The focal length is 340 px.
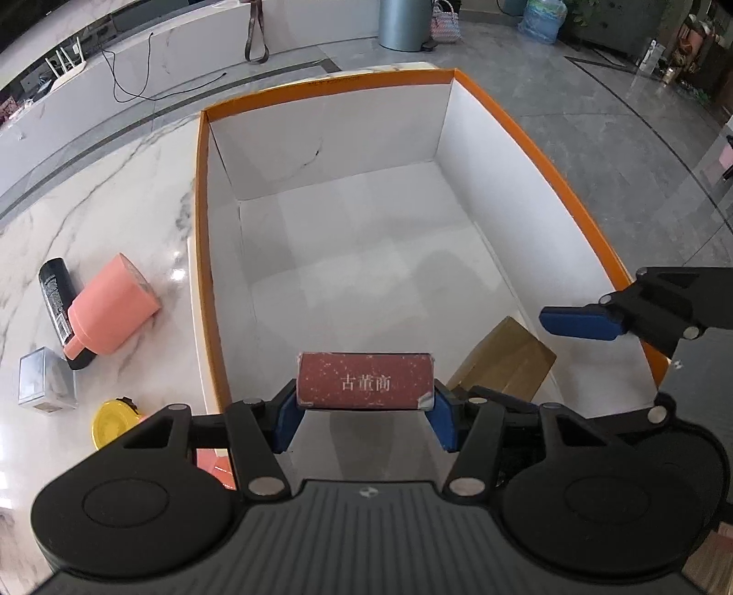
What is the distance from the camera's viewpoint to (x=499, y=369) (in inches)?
7.18

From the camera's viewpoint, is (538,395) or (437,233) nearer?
(538,395)

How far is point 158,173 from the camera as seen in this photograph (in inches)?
12.84

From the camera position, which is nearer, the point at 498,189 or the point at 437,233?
the point at 498,189

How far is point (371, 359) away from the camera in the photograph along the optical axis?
126 mm

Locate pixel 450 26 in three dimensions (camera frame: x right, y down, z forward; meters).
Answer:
(0.409, -1.372, 1.232)

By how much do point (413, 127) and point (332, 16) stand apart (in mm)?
1442

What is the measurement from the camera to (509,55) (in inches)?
52.49

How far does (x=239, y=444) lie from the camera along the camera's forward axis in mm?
73

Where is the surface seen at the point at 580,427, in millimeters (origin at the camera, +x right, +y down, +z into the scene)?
(56, 33, 74)

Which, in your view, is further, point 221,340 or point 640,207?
point 640,207

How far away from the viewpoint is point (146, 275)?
0.882ft

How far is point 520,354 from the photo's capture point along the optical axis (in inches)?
7.34

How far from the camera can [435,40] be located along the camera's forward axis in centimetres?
127.0

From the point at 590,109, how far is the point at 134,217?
5.776ft

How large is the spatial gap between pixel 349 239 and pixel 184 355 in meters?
0.167

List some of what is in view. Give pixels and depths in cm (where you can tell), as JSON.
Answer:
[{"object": "yellow lid", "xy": [112, 424], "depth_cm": 19.2}, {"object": "silver box", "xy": [44, 380]}, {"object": "red card box", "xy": [365, 381], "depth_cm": 12.2}, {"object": "pink cup", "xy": [112, 307], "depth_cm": 20.6}, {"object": "black can", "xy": [55, 293]}, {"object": "marble table", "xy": [115, 206], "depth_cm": 30.6}]

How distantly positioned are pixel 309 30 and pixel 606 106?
1.506 meters
